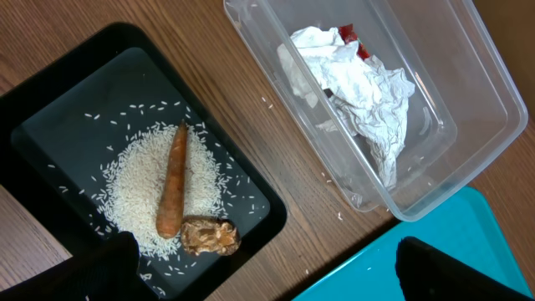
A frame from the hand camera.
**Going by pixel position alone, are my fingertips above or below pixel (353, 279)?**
above

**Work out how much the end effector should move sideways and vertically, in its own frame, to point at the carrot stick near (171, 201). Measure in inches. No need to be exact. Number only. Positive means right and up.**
-4, -4

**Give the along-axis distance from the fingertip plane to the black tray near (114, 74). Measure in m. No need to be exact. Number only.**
0.23

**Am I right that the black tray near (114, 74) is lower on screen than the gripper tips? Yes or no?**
no

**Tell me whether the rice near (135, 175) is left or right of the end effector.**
left

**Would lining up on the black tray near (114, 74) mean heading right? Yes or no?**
no

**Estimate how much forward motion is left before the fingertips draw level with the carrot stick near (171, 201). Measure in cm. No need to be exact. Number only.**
16

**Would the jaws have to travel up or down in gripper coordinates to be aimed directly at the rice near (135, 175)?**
down

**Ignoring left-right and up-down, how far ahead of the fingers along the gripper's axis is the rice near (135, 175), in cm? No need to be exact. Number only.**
19

